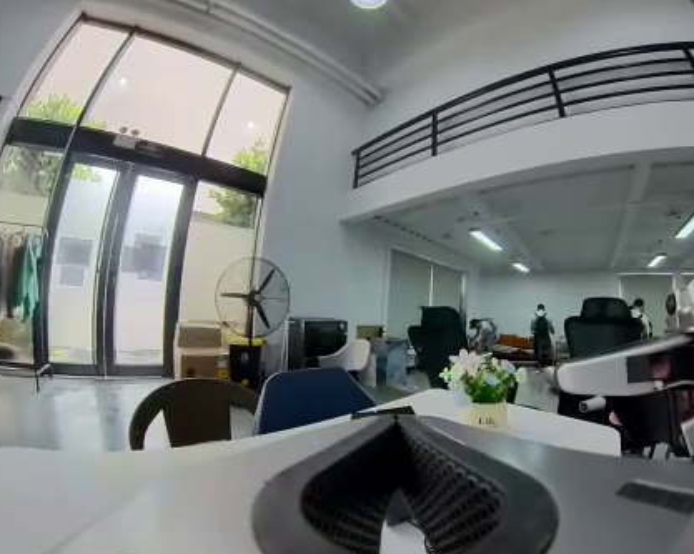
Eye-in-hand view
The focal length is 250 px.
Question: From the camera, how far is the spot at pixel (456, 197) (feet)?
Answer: 9.9 feet

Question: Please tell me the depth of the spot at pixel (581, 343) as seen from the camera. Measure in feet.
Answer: 3.6 feet

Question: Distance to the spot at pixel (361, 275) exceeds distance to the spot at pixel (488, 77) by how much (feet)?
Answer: 5.9 feet

